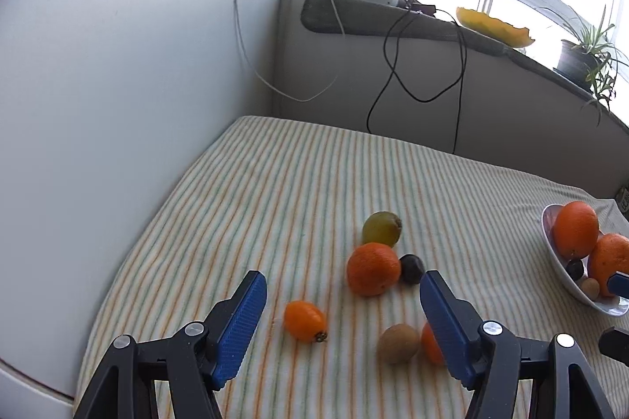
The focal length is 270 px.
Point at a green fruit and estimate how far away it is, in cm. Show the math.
Position in the image: (384, 226)
Edges: (363, 226), (401, 230)
Size in the image = sqrt((401 - 363)**2 + (230 - 226)**2) = 38 px
True size ~ 3.1 cm
Distance from the camera = focal length * true size / size in the image = 270 * 3.1 / 38 = 22.0 cm
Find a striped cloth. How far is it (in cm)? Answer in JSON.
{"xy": [279, 198], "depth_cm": 25.4}
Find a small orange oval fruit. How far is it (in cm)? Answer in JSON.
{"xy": [303, 319], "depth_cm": 15.3}
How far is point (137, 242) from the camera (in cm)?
19.2
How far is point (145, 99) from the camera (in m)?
0.174
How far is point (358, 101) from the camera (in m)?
0.539
